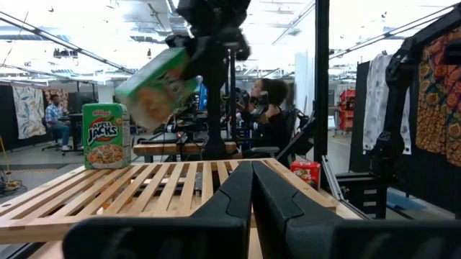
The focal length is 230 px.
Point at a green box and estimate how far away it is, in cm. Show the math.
Location: (106, 117)
Opposite edges: (105, 104), (107, 168)
Apparent size = sqrt((107 - 105)^2 + (168 - 104)^2) = 64 px
Real size: about 10.6 cm
Distance = focal length * real size / apparent size = 230 * 10.6 / 64 = 38.1 cm
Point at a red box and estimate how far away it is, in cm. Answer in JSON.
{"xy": [306, 169], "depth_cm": 62.2}
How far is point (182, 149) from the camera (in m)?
1.78
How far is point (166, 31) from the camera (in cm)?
458.5
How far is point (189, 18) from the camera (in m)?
0.41
